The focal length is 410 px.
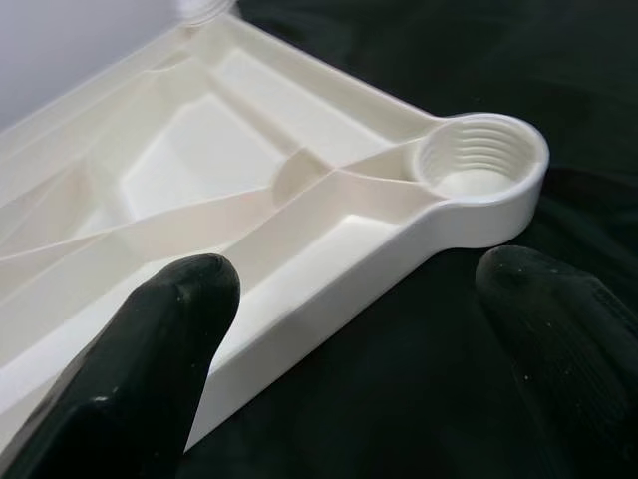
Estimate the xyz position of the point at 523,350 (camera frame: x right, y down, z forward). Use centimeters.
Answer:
(4.0, 2.2, 8.0)

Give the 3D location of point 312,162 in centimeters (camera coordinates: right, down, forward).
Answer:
(-0.5, -4.2, 22.2)

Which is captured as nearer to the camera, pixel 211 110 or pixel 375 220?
pixel 375 220

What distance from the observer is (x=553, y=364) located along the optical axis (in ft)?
0.233

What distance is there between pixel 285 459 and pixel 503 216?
0.132 metres

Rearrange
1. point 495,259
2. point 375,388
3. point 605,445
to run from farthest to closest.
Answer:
1. point 375,388
2. point 495,259
3. point 605,445

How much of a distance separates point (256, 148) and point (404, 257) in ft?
0.464

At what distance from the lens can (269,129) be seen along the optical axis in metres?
0.272

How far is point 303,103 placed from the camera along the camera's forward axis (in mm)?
289

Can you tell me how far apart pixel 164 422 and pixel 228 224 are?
0.172 m

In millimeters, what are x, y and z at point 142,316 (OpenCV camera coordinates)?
(-30, 13, 67)

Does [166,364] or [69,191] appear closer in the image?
[166,364]

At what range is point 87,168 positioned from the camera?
30.4 cm

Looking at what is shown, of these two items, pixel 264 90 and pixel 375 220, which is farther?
pixel 264 90

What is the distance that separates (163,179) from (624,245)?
26.6 cm

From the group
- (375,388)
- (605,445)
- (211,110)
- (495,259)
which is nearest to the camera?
(605,445)

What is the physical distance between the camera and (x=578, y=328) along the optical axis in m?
0.066

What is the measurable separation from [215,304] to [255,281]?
0.388 ft

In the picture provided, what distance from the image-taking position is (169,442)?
6.6 cm

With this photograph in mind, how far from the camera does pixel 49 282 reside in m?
0.234

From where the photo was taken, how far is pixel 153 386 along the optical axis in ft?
0.200

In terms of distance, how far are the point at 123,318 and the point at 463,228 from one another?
0.473 feet

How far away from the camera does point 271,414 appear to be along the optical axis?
0.555ft
